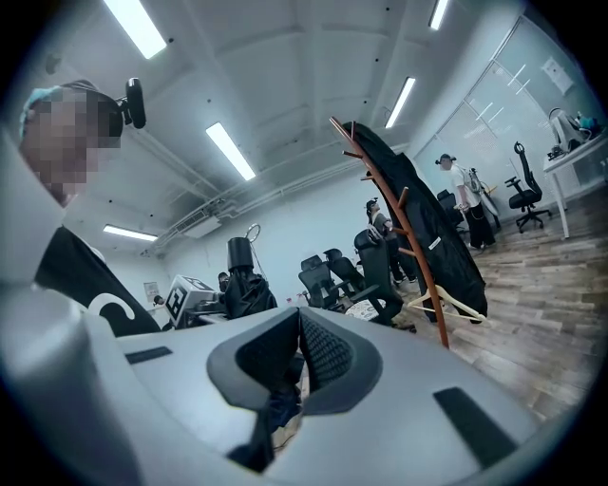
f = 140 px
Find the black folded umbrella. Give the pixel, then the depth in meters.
Not in this picture.

Compute the depth of the spot at (289, 287) in camera coordinates. Report lengths in meters. Just the number.
3.35

From the camera, how far is the rack at (403, 223)? Report lengths in meters. Just the number.
0.54

